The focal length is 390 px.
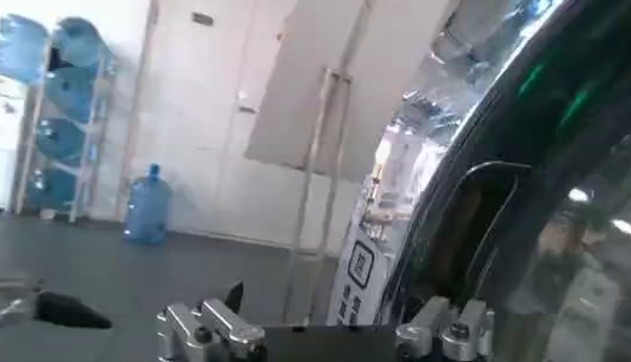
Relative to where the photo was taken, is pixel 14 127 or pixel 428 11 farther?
pixel 14 127

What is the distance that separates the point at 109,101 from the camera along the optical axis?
2.786 meters

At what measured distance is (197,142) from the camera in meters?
3.063

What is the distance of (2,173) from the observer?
7.871 feet

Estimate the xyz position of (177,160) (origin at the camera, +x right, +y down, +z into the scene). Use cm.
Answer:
(-109.9, -15.8, 302.0)

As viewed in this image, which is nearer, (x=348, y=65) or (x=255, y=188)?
(x=348, y=65)

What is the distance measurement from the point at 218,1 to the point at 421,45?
6.297ft

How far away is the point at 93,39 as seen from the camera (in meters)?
2.480

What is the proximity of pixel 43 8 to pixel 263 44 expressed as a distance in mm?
1552

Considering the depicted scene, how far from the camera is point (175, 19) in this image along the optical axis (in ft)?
9.467

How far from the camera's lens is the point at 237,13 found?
302.4cm

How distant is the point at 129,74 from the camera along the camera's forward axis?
281.3 cm

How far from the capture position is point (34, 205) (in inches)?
97.11

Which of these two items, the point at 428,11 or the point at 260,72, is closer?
the point at 428,11

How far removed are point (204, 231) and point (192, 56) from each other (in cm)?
139.7

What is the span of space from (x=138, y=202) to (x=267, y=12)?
5.828 ft

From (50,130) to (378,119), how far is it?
208.6cm

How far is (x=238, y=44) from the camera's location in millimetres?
3066

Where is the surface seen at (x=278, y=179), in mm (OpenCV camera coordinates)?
(-319, -8, 3311)

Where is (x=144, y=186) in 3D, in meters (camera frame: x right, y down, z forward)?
(-1.149, 0.040, 2.528)

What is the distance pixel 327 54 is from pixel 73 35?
1.924 meters
